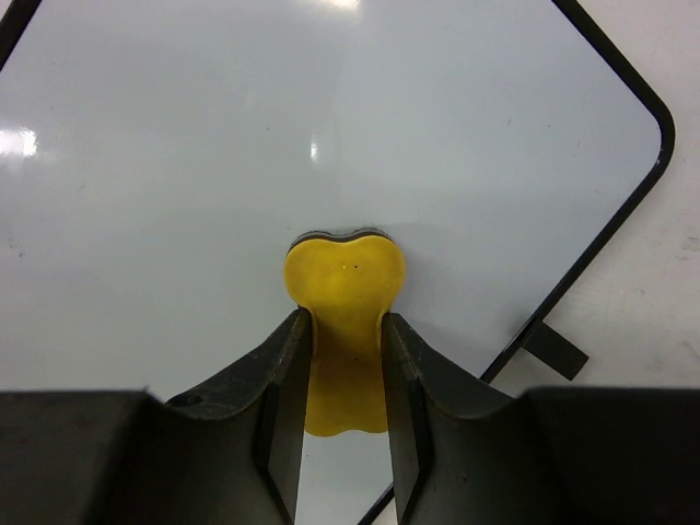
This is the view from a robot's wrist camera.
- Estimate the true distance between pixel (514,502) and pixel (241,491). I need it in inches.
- 1.5 in.
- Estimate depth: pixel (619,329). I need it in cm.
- 18.8 cm.
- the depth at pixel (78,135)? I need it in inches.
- 5.4 in.
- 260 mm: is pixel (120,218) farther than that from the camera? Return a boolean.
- False
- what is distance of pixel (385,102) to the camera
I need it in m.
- 0.152 m.
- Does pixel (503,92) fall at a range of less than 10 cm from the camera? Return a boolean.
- False
